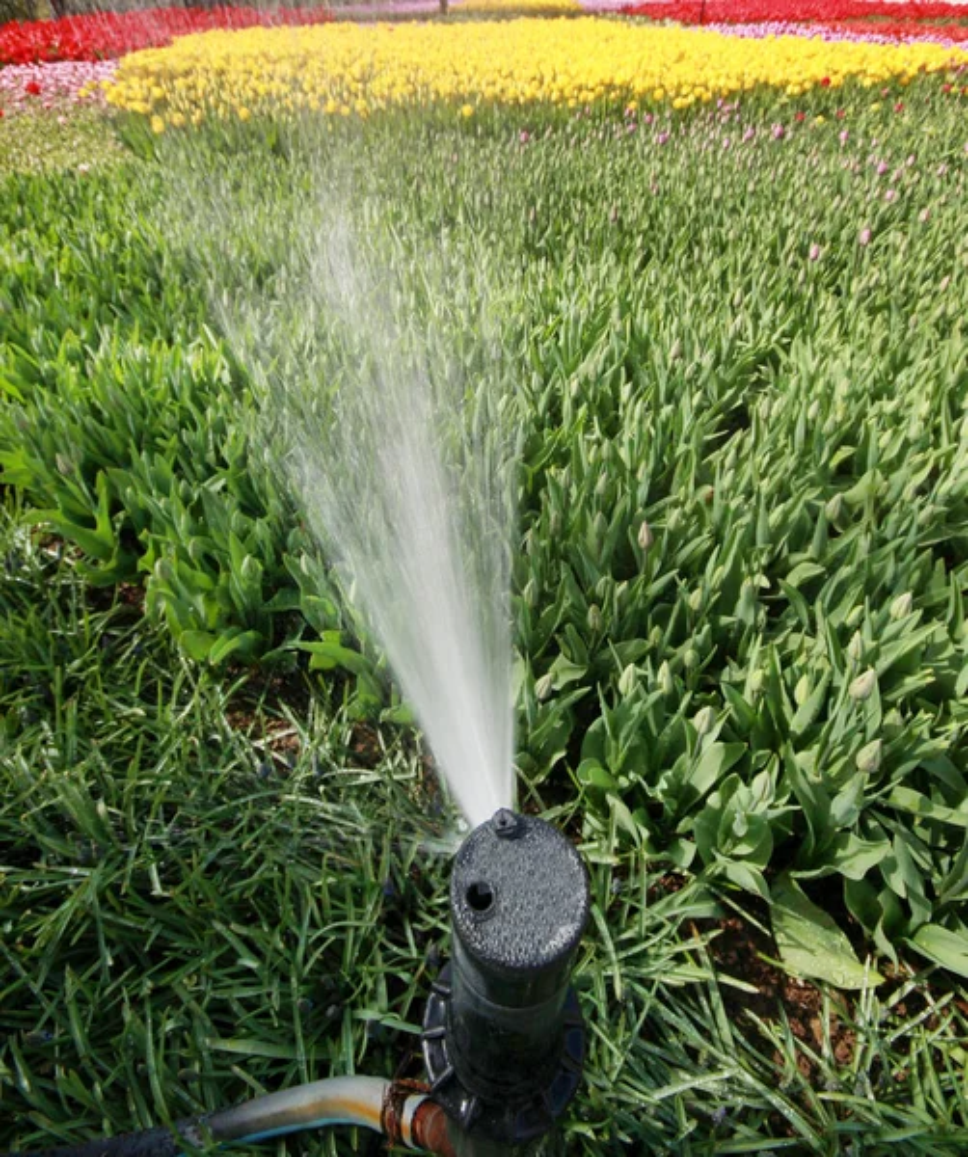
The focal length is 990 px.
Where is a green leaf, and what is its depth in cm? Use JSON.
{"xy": [814, 941], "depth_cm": 60.6}
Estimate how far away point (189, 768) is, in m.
0.712
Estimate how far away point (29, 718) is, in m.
0.740
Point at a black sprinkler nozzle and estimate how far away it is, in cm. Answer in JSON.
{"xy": [508, 986], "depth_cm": 35.4}
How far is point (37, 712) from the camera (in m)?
0.747
